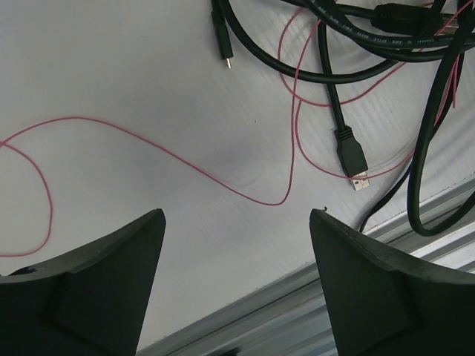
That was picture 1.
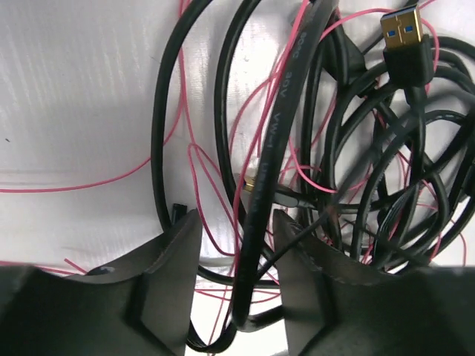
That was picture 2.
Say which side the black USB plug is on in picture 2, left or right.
right
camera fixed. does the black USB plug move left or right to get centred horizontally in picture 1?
left
